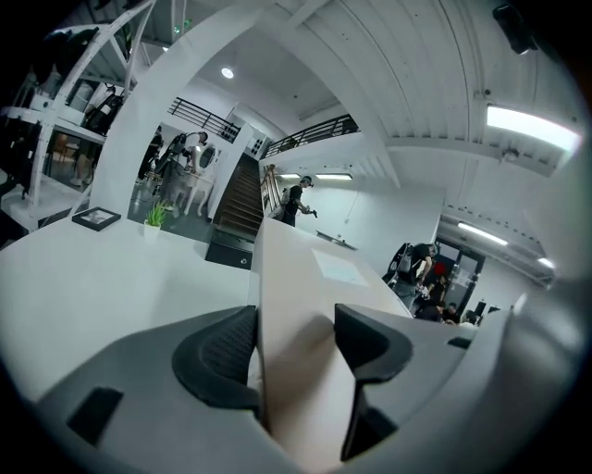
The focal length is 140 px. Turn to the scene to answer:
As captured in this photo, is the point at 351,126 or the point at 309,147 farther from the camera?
the point at 309,147

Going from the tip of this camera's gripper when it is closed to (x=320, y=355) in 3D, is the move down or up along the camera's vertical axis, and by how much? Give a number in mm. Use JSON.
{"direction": "down", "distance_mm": 22}

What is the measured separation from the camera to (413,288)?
4.182ft

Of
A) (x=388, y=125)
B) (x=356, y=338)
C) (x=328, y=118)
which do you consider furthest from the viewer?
(x=328, y=118)

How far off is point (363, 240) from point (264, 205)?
3.110 metres

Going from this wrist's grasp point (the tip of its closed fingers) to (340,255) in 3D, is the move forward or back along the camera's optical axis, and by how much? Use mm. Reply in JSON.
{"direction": "forward", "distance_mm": 74}

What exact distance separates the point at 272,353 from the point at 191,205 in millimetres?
3493

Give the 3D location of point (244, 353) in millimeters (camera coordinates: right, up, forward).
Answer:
(-31, -70, 68)

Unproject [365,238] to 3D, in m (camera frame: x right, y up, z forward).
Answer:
(1.616, -0.017, 3.012)

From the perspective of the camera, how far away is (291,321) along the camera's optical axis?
3.49 inches

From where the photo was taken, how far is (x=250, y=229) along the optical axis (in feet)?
11.338

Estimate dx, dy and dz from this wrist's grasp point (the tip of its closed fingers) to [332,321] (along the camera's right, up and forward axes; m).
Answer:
(0.021, -0.013, -0.012)

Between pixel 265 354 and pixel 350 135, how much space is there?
3.407 metres

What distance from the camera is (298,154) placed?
3.850m

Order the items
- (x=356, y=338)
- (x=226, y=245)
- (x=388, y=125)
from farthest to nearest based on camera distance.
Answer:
1. (x=388, y=125)
2. (x=226, y=245)
3. (x=356, y=338)

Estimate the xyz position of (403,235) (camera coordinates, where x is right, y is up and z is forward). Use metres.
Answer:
(2.189, 0.042, 2.415)

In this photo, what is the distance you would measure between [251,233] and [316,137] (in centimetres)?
326.3

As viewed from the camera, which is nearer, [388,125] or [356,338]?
[356,338]

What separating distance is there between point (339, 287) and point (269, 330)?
0.259ft

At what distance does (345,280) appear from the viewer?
139 mm

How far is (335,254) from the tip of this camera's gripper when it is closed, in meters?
0.087

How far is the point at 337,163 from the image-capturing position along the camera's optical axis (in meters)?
3.375

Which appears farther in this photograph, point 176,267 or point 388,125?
point 388,125

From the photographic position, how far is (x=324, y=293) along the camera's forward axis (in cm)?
11.6

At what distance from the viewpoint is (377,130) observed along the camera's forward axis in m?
1.611

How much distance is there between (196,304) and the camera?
0.823ft

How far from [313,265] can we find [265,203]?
4.705 metres
